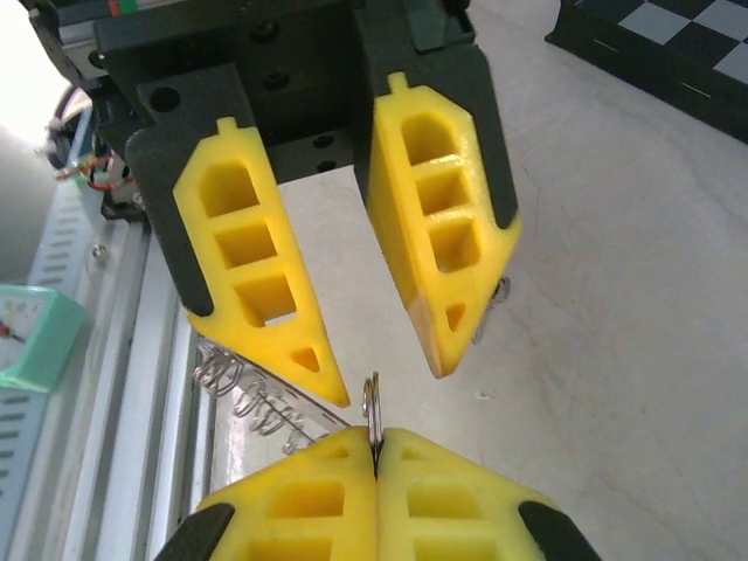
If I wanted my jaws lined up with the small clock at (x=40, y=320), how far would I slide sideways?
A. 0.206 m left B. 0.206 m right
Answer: A.
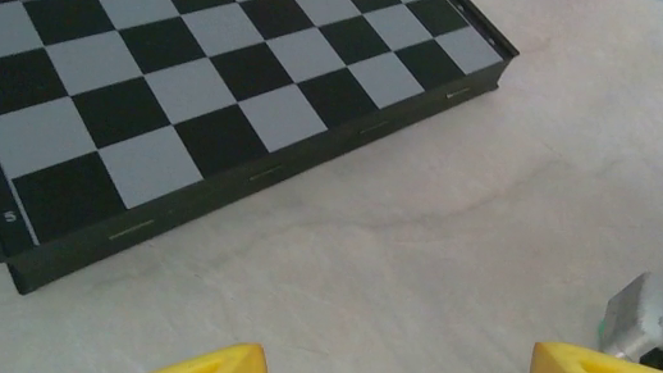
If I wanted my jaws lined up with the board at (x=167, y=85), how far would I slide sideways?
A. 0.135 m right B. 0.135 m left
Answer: B.
